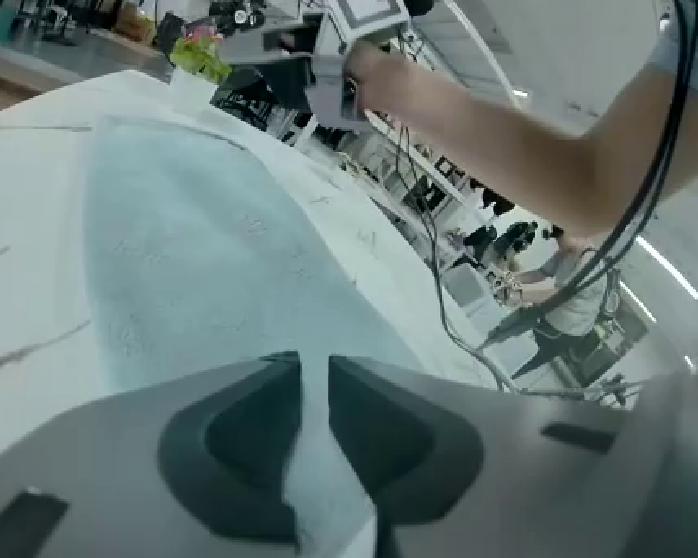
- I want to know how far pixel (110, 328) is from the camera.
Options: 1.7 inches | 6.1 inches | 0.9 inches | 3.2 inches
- 3.2 inches
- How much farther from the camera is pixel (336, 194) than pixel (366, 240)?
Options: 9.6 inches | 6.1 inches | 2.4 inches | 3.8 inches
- 3.8 inches
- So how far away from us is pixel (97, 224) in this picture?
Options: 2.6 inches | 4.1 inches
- 4.1 inches
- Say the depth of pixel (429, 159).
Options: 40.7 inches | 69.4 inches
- 69.4 inches
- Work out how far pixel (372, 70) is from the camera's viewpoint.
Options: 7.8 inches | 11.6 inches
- 7.8 inches
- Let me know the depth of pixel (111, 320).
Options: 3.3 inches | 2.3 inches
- 3.3 inches
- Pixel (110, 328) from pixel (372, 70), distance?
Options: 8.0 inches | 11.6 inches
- 11.6 inches
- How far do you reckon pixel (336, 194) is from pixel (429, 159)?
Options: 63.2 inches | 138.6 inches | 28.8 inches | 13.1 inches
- 63.2 inches
